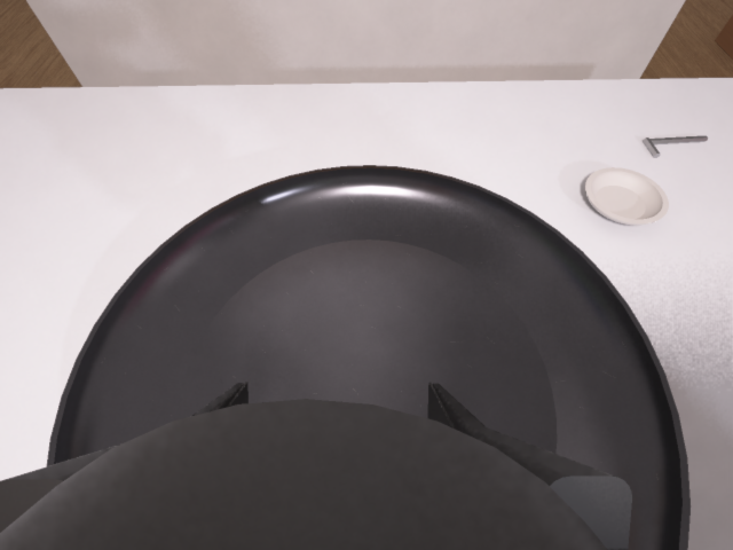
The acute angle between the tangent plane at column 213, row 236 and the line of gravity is 46°.
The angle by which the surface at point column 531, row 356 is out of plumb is 90°.
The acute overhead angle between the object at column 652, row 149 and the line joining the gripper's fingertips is 3°.
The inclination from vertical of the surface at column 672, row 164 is 90°.
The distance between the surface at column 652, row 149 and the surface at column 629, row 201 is 6 centimetres.
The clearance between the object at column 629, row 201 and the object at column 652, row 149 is 4 centimetres.
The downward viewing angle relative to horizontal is 57°.
